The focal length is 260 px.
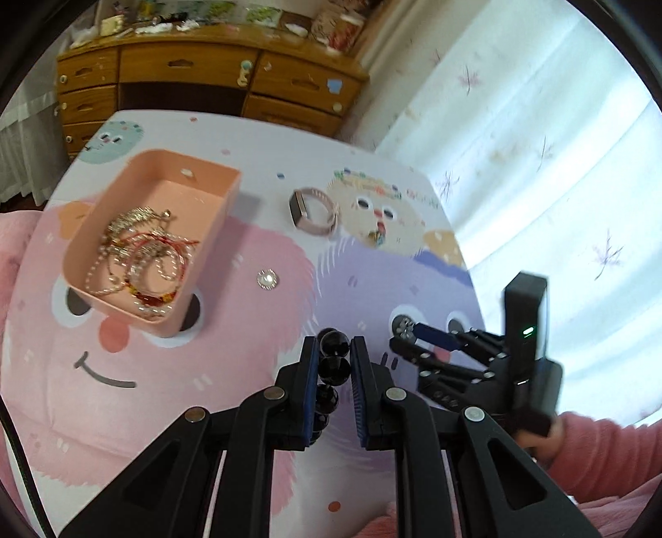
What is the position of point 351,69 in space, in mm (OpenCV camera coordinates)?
(64, -628, 627)

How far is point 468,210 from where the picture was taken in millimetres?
428

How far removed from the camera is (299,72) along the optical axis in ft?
2.001

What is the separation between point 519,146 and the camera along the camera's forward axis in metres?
0.304

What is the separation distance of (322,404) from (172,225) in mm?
234

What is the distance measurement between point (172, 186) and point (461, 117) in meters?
0.548

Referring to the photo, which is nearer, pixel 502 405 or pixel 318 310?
pixel 502 405

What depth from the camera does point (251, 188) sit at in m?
0.304

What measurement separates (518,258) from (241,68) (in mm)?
846

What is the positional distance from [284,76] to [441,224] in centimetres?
63.9

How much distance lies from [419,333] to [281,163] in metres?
0.294

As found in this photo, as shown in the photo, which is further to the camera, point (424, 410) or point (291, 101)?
point (291, 101)

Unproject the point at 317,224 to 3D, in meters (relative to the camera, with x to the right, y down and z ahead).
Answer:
(-0.015, -0.051, 0.293)

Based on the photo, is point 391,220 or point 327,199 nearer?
point 327,199

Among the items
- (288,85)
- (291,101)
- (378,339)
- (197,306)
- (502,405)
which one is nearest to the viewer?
(502,405)

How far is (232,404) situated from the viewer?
0.181 m

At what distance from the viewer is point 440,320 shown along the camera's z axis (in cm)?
32.8

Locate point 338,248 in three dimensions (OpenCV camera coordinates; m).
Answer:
(0.009, -0.025, 0.312)

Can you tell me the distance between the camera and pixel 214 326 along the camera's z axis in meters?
0.208

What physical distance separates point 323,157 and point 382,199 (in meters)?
0.120

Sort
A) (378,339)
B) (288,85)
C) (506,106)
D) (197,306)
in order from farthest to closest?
(288,85)
(506,106)
(378,339)
(197,306)

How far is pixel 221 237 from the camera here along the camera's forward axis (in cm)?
25.3

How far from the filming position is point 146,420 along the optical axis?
141 mm
